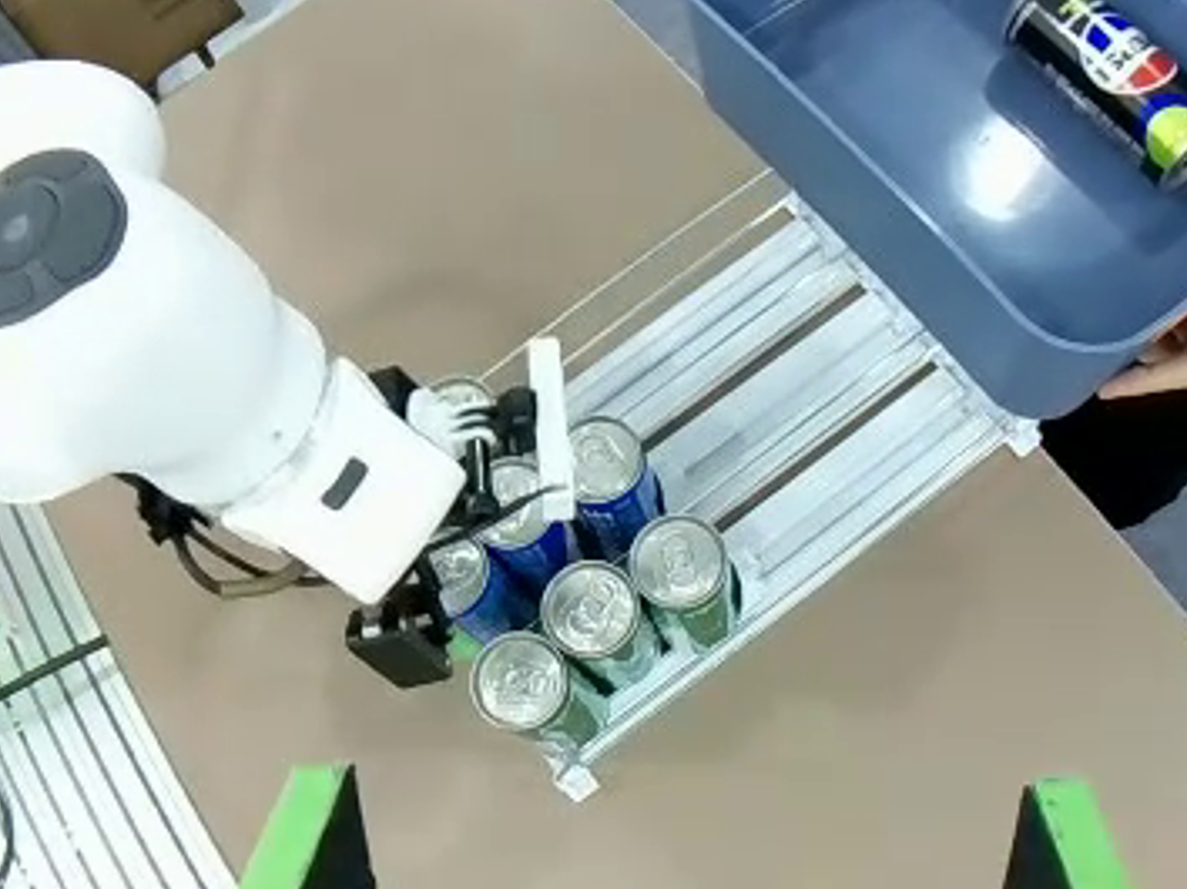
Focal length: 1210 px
The estimated width of the green can at 682,568 is 4.7 cm.
The green can at 682,568 lies at a distance from the blue tub at 860,65 of about 28.5 cm.
